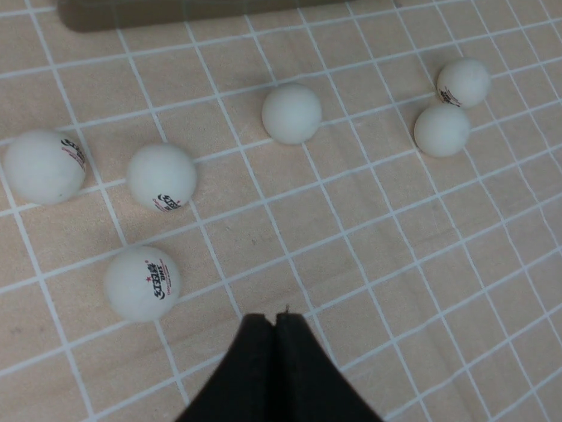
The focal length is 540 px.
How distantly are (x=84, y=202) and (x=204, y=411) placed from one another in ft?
0.848

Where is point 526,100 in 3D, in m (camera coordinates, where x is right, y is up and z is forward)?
(0.227, 0.102, 0.516)

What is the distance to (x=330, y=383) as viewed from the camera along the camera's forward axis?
8.6cm

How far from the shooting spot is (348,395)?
0.273 ft

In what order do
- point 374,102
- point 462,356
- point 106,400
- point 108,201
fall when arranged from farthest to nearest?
point 374,102, point 462,356, point 108,201, point 106,400

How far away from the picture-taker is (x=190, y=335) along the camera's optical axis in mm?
314

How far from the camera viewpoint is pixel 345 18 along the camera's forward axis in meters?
0.448

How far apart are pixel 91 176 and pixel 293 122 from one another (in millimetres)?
131

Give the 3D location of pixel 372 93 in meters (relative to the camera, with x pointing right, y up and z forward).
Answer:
(0.073, 0.093, 0.437)

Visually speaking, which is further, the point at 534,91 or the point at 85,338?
the point at 534,91

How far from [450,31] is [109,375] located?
1.341ft

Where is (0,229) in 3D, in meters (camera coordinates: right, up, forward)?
(-0.151, -0.010, 0.289)

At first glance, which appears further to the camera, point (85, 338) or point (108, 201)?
point (108, 201)

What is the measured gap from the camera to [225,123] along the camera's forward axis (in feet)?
1.210

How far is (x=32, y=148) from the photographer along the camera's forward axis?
0.273 metres

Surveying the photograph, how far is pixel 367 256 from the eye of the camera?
1.267 ft

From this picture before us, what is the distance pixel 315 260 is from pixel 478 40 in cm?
28.8

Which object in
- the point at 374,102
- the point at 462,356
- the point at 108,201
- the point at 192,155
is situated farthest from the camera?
the point at 374,102

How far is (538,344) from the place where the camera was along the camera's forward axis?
16.99 inches

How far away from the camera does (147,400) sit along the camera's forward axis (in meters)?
0.293

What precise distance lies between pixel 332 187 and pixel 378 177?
4.4cm

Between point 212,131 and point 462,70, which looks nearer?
point 212,131

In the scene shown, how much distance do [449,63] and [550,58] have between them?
154mm
